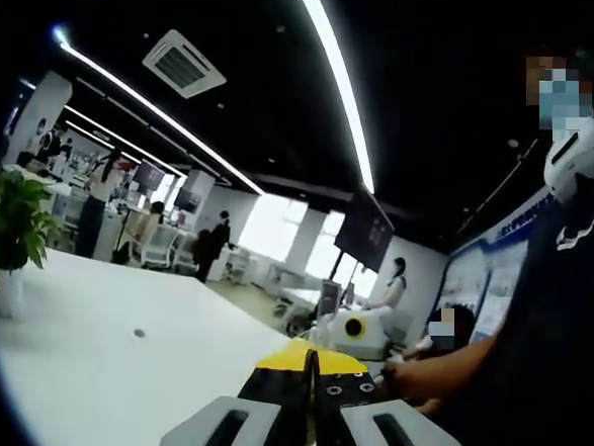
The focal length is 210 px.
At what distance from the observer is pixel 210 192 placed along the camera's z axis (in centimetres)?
609.4

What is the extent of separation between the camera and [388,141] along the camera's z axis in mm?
2255

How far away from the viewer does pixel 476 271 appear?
1.986 metres

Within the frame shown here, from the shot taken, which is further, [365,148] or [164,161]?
[164,161]

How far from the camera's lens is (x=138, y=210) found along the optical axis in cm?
257.5

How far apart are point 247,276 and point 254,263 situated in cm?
32.6

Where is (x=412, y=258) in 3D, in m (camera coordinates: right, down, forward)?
(2.232, 0.651, 3.688)

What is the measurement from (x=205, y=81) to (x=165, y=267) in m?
2.312

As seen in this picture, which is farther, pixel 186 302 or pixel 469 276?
pixel 469 276

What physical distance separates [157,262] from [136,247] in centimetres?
34.7

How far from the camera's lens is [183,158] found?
523.5 centimetres

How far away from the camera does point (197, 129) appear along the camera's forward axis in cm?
363.8

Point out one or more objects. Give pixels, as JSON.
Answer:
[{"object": "white pot", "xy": [8, 294]}, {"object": "broad white table", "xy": [100, 369]}]

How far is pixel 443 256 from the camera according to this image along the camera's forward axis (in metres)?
3.462

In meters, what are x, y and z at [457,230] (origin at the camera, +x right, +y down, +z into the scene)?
(2.946, 0.052, 3.139)

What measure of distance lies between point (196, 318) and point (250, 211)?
15.760 ft

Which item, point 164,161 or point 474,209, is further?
point 164,161

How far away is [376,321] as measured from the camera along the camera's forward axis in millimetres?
242
